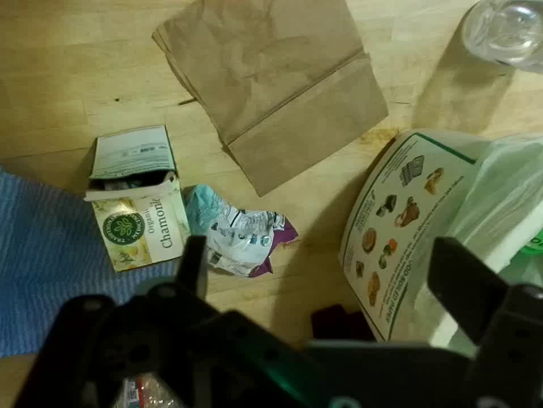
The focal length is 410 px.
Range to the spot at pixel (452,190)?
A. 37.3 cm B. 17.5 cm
A
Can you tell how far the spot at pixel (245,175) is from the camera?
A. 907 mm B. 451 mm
B
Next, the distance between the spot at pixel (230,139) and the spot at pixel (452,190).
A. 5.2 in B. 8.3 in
B
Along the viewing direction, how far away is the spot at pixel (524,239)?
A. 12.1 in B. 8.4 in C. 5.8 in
A
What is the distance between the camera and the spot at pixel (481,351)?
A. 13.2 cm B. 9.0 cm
B
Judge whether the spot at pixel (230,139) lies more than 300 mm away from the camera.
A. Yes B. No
A
